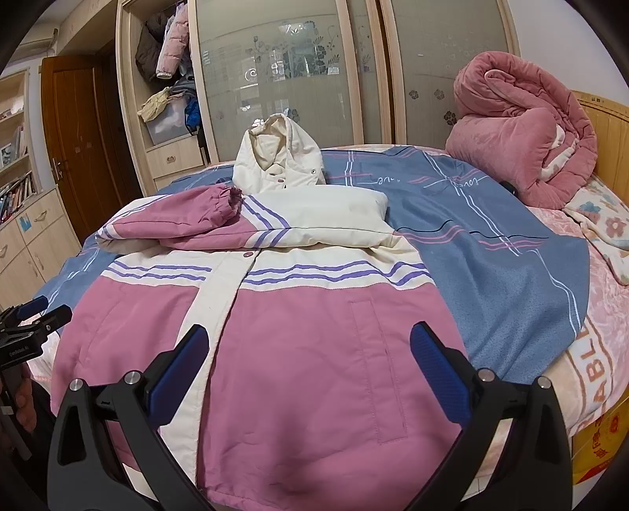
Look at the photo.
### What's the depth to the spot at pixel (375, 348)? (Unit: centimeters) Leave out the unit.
19.6

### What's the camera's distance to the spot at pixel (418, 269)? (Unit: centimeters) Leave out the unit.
26.3

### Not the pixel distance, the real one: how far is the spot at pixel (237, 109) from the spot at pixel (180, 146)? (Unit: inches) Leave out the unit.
17.9

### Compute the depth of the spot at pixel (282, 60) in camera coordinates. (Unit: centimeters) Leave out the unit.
88.3

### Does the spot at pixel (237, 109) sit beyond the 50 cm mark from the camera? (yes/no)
yes

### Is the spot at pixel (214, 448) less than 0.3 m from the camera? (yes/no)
yes

